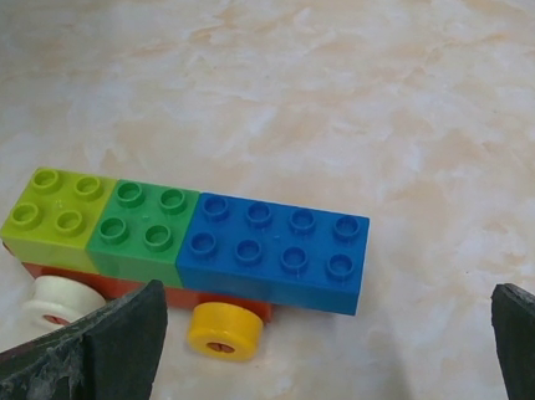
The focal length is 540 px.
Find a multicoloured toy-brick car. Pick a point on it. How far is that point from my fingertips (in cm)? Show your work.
Where the fingertips would meet: pixel (329, 296), depth ≈ 14.9 cm
Multicoloured toy-brick car: pixel (103, 234), depth ≈ 18.4 cm
Forward = object depth − fingertip depth = 18.4 − 14.9 = 3.5 cm
Right of the fingertips ≈ -7.8 cm
Down from the fingertips ≈ -1.6 cm
Total distance = √(forward² + right² + down²) = √(3.5² + (-7.8)² + (-1.6)²) = 8.7 cm
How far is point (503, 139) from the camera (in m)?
0.293
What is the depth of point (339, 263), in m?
0.189
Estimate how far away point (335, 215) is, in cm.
20.0
